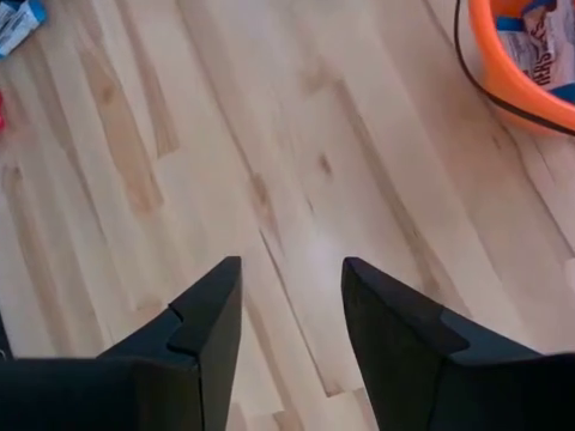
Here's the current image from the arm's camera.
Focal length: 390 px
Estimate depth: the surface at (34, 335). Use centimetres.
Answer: Roughly 45.7 cm.
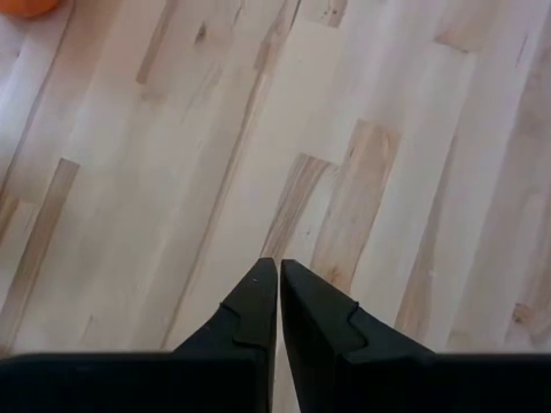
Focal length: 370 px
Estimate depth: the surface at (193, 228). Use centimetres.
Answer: Roughly 34.5 cm.
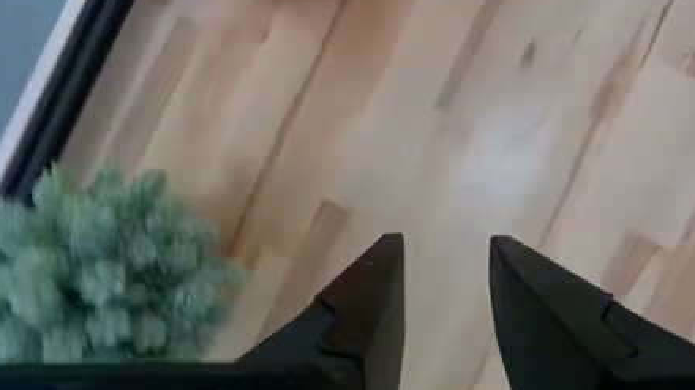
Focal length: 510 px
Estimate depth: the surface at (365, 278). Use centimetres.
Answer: Roughly 8.3 cm.
